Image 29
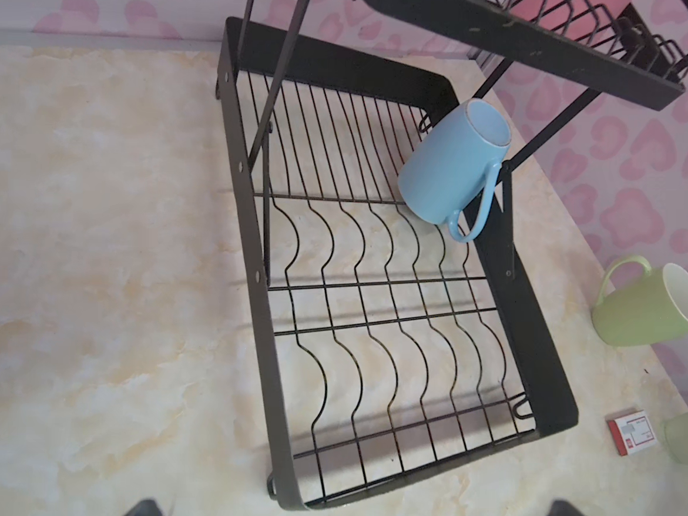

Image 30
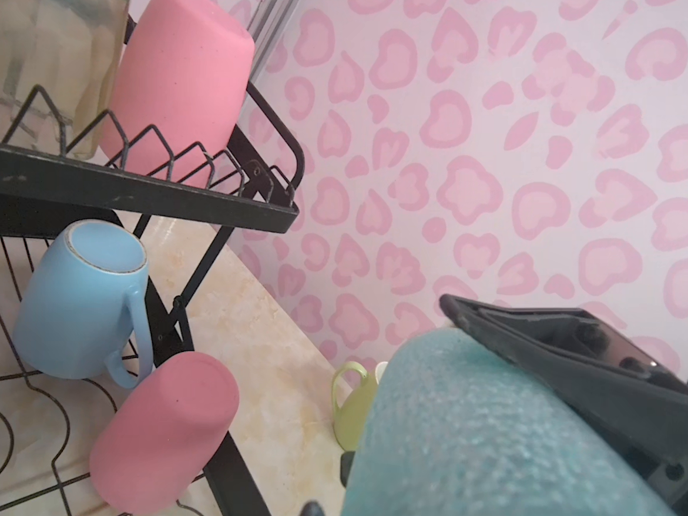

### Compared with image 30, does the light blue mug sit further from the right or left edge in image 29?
left

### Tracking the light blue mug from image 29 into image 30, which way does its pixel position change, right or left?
left

